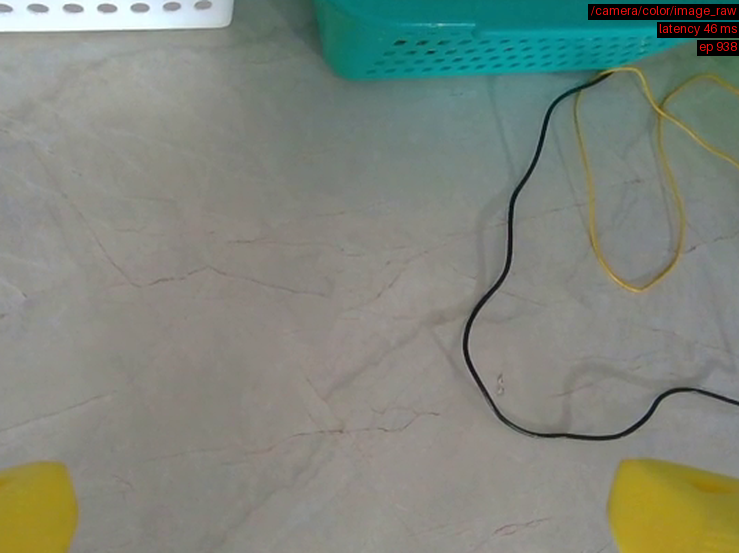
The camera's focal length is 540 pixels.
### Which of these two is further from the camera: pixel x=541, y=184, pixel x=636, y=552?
I'd go with pixel x=541, y=184.

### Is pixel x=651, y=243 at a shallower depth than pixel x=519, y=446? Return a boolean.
false

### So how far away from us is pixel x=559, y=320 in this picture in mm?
306 millimetres from the camera.

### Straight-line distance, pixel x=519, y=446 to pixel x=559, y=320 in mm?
About 73 millimetres.

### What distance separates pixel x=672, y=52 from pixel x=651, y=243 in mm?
Just about 135 millimetres.

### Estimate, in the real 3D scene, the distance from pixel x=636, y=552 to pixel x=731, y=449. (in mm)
292 millimetres

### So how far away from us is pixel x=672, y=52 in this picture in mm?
It's 367 millimetres away.

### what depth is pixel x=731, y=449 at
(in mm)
About 322 millimetres.

